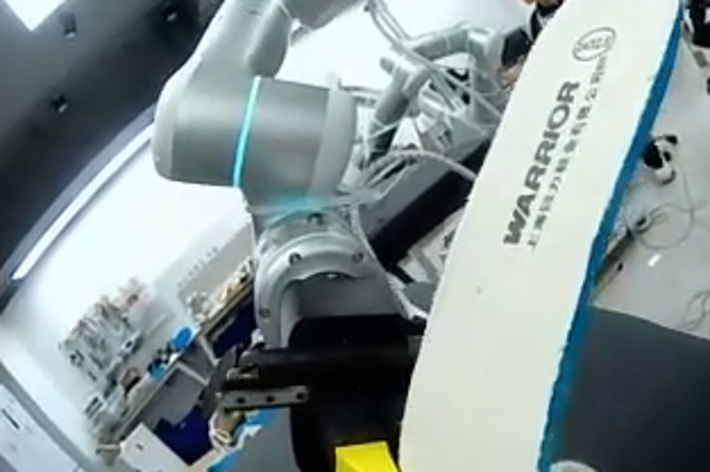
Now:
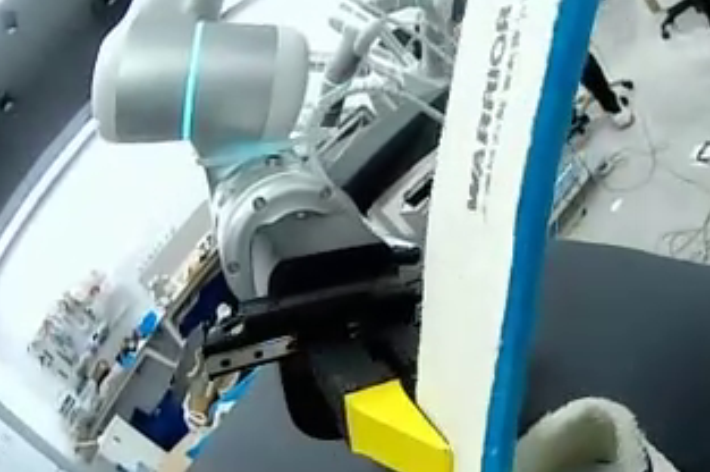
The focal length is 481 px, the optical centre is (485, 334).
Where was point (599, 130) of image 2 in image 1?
[641, 185]
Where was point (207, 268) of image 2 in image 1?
[246, 292]
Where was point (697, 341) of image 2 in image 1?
[684, 414]
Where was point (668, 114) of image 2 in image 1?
[708, 171]
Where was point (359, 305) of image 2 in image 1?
[366, 368]
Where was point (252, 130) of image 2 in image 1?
[299, 184]
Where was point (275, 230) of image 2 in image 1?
[305, 287]
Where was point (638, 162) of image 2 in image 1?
[677, 219]
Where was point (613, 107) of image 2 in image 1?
[656, 162]
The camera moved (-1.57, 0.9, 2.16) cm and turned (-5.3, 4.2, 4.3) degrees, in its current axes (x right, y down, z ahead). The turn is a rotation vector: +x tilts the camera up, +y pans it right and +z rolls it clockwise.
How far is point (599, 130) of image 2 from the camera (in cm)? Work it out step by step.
Same point in image 1: (641, 185)
Lens distortion: too large to triangulate
Estimated depth ≈ 230.6 cm
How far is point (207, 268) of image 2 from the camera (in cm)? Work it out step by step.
Same point in image 1: (246, 292)
Lens distortion: too large to triangulate
Estimated depth ≈ 354.7 cm
